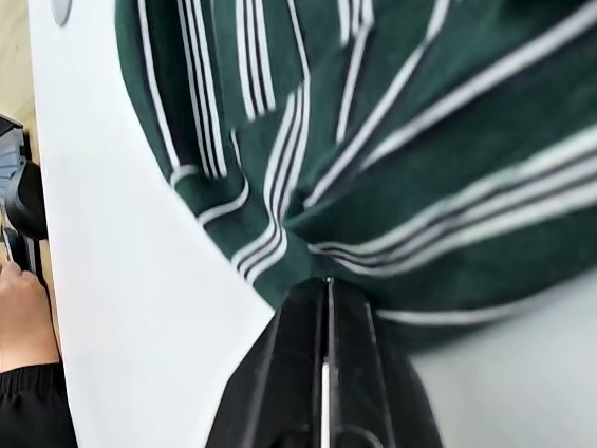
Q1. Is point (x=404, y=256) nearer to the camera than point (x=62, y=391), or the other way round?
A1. Point (x=404, y=256).

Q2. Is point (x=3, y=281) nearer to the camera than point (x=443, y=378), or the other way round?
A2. Point (x=443, y=378).

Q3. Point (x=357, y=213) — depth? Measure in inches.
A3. 4 inches.

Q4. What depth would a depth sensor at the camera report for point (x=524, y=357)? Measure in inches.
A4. 3 inches.

